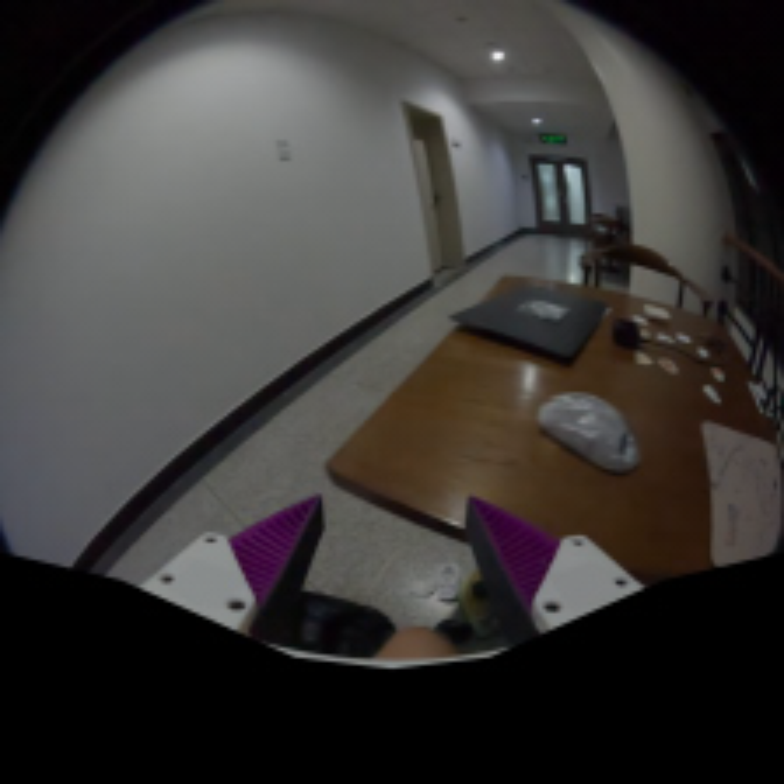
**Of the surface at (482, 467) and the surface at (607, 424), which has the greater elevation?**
The surface at (607, 424)

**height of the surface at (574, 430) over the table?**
23 millimetres

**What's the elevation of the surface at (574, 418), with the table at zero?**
26 millimetres

